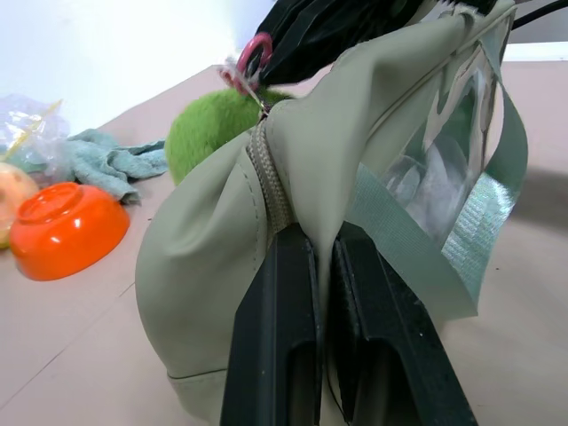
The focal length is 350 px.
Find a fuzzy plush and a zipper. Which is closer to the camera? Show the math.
Fuzzy plush: pixel (222, 114), depth ≈ 13.5 cm
Zipper: pixel (279, 212), depth ≈ 9.5 cm
Depths: 9.5 < 13.5
Closer: zipper
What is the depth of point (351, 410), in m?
0.07
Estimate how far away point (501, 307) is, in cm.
20.5
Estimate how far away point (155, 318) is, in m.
0.10
